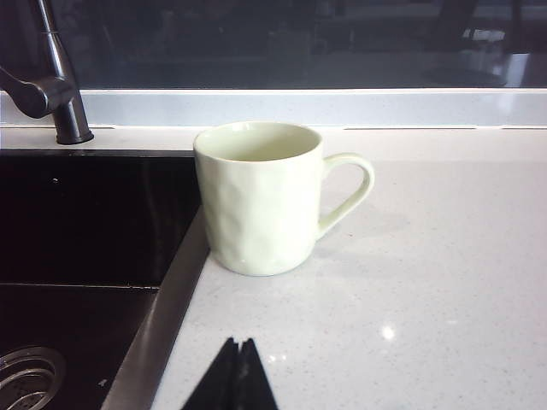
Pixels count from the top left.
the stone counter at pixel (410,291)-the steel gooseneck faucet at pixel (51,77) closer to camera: The stone counter.
